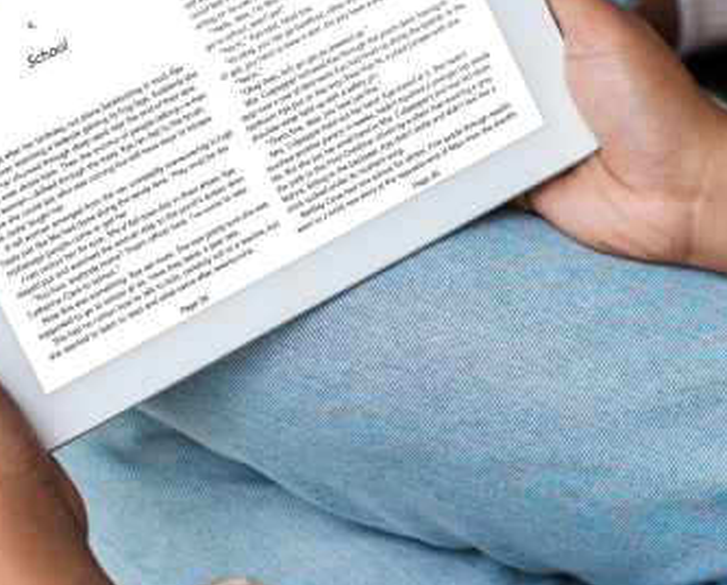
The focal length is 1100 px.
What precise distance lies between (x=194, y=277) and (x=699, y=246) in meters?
0.26

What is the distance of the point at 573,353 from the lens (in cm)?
55

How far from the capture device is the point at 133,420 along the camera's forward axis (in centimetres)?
67

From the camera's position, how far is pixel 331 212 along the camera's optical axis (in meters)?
0.57

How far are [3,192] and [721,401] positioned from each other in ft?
1.19

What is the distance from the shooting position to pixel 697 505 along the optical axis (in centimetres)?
54

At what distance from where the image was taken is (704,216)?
1.87ft

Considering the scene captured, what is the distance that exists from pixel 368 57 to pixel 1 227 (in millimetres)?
194

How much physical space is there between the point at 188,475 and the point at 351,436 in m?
0.14

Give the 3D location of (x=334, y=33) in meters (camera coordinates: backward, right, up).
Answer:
(-0.55, -0.01, 0.13)

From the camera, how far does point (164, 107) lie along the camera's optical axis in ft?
1.81

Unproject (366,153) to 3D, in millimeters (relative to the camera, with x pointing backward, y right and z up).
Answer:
(-570, 2, 72)

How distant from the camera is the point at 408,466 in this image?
22.8 inches

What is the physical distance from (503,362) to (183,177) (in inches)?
7.2

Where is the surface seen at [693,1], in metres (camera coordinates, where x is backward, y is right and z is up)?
(-0.82, 0.26, 0.23)

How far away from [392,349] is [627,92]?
7.3 inches

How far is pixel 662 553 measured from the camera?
1.84 feet

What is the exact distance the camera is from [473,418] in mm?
557
